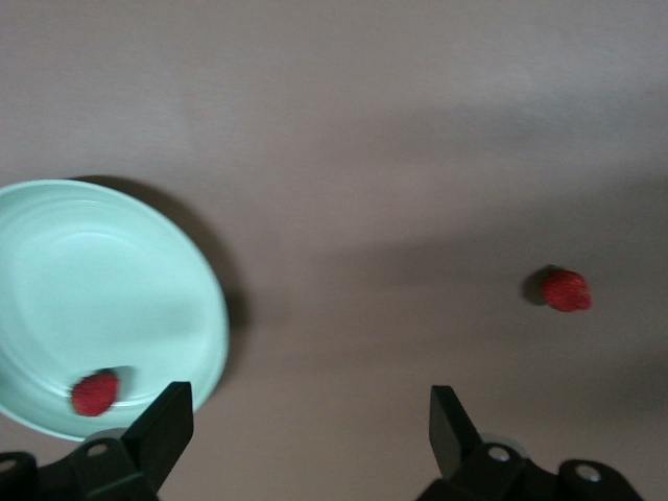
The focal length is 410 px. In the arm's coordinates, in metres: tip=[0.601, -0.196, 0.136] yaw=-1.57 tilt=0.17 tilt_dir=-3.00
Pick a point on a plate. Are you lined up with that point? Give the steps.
Plate: at (63, 262)
Where the gripper would land: (318, 292)
Offset right in the image ≈ -0.182 m
Offset up in the image ≈ 0.028 m
Image right, in the arm's axes = (cos(yaw), sin(yaw)) = (cos(-1.57), sin(-1.57)) = (0.001, -1.000)
Image up, in the arm's axes = (-sin(yaw), cos(yaw)) = (1.000, 0.001)
Move = offset right × image right + offset up × image up = -0.182 × (0.001, -1.000) + 0.028 × (1.000, 0.001) = (0.028, 0.182) m
Goal = tip + move = (0.601, -0.196) + (0.028, 0.182) = (0.629, -0.014) m
Length of the move = √(0.028² + 0.182²) = 0.184 m
Lined up (within 0.02 m)? 0.184 ≥ 0.02, so no
